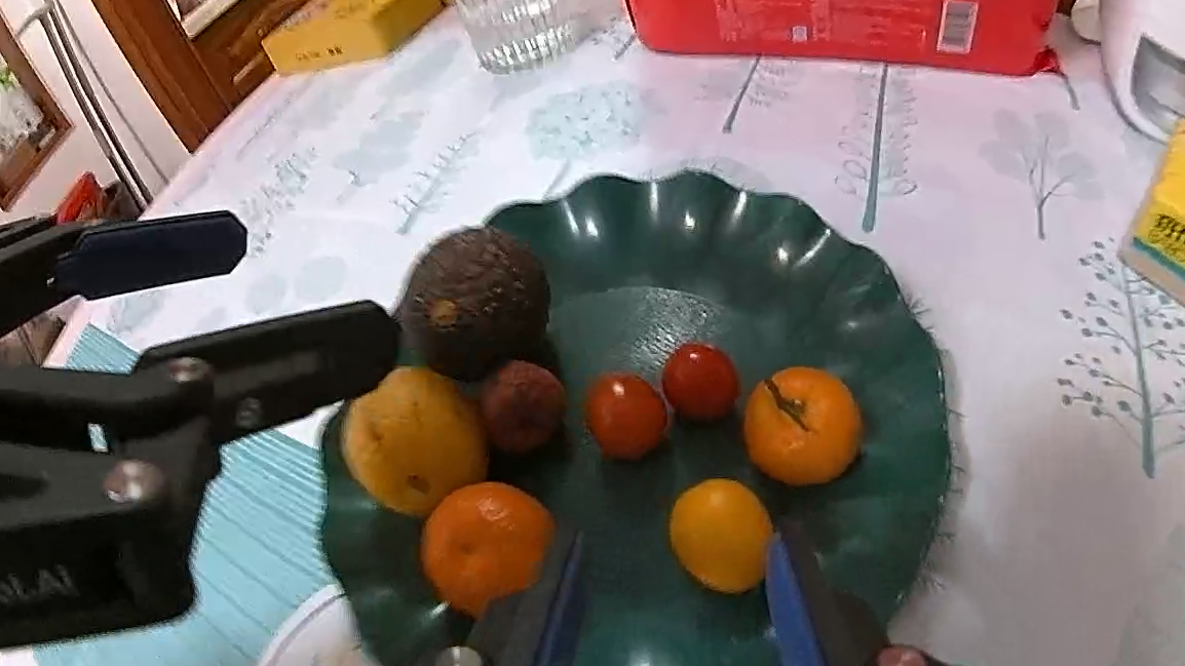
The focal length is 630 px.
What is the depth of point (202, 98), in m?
0.929
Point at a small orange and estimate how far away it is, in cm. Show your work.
Location: (721, 535)
Edge pixels: (708, 589), (730, 479)
Size in pixels = sqrt((730 - 708)^2 + (589 - 479)^2) = 112 px
True size ≈ 3.5 cm
Distance from the camera = focal length * true size / size in pixels = 630 * 3.5 / 112 = 19.7 cm
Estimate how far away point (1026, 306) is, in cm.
24.7
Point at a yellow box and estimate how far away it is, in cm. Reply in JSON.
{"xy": [351, 30], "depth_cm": 45.4}
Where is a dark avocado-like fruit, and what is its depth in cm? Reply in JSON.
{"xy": [474, 302], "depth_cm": 20.8}
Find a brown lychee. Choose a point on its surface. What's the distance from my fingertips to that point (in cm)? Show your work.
Where the fingertips would meet: pixel (681, 553), depth ≈ 12.9 cm
Brown lychee: pixel (523, 404), depth ≈ 21.5 cm
Forward = object depth - fingertip depth = 21.5 - 12.9 = 8.6 cm
Right of the fingertips ≈ -5.5 cm
Down from the fingertips ≈ -2.8 cm
Distance = sqrt(forward^2 + right^2 + down^2) = sqrt(8.6^2 + (-5.5)^2 + (-2.8)^2) = 10.6 cm
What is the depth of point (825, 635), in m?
0.087
